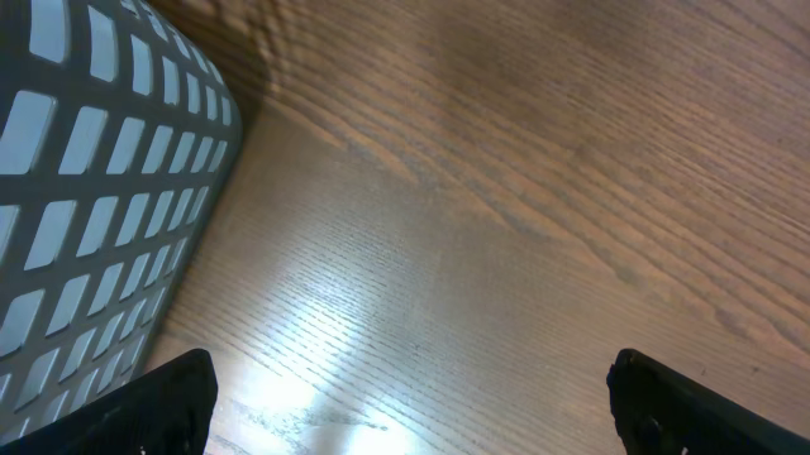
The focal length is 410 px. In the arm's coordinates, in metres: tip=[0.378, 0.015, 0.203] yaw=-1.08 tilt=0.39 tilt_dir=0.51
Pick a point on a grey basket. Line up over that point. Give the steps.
Grey basket: at (122, 125)
Spot straight below the gripper: (409, 253)
Error right in the image ~ -0.109 m
Error up in the image ~ 0.067 m
Image right, in the arm's axes = (cos(yaw), sin(yaw)) = (cos(-1.08), sin(-1.08)) = (0.471, -0.882)
Image up, in the arm's axes = (-sin(yaw), cos(yaw)) = (0.882, 0.471)
Move = error right * image right + error up * image up = -0.109 * (0.471, -0.882) + 0.067 * (0.882, 0.471) = (0.008, 0.128) m
Goal = tip + move = (0.378, 0.015) + (0.008, 0.128) = (0.386, 0.143) m
Length of the move = sqrt(0.008**2 + 0.128**2) = 0.128 m
Lined up before moving (within 0.02 m)? 0.128 >= 0.02, so no
